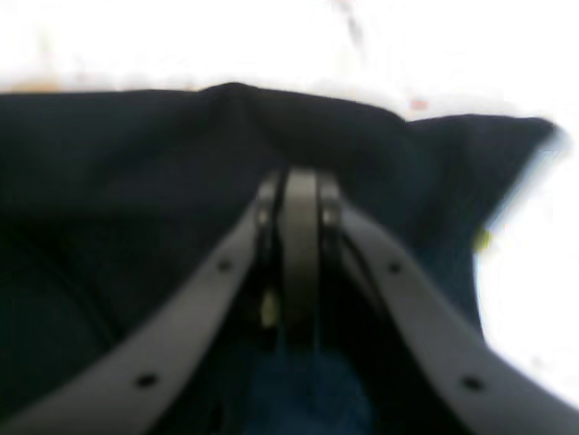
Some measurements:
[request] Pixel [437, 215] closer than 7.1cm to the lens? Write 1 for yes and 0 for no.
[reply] 0
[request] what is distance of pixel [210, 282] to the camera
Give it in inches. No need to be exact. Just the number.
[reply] 3
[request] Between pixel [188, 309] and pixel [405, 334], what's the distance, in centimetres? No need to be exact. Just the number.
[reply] 4
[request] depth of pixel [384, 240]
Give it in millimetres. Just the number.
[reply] 92
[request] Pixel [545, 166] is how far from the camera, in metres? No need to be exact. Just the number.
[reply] 0.16
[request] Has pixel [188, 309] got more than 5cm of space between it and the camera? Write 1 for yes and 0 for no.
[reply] 1
